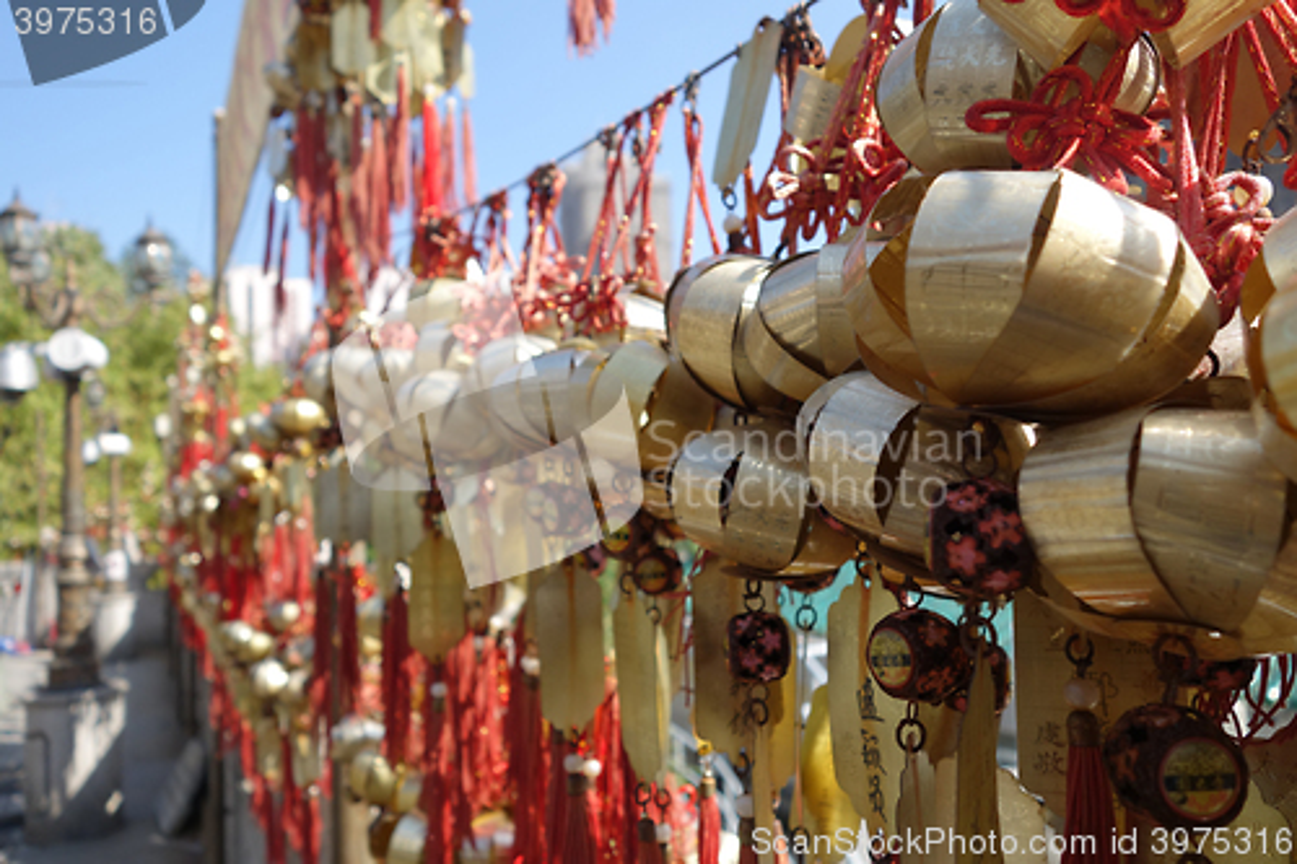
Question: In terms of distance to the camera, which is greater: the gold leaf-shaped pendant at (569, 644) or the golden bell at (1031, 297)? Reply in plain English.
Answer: Between the gold leaf-shaped pendant at (569, 644) and the golden bell at (1031, 297), the object deeper in the scene is the gold leaf-shaped pendant.

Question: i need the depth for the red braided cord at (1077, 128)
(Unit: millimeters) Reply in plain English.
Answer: In camera coordinates, the red braided cord at (1077, 128) has a depth of 245 millimeters.

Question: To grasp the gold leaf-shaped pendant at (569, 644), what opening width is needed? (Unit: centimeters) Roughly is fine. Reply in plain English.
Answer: In reality, the gold leaf-shaped pendant at (569, 644) is 2 centimeters wide.

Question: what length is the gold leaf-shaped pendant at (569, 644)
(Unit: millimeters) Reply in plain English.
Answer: At full length, the gold leaf-shaped pendant at (569, 644) measures close to 57 millimeters.

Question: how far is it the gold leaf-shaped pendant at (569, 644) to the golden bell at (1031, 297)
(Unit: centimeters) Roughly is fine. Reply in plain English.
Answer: The real-world distance between the gold leaf-shaped pendant at (569, 644) and the golden bell at (1031, 297) is approximately 24 centimeters.

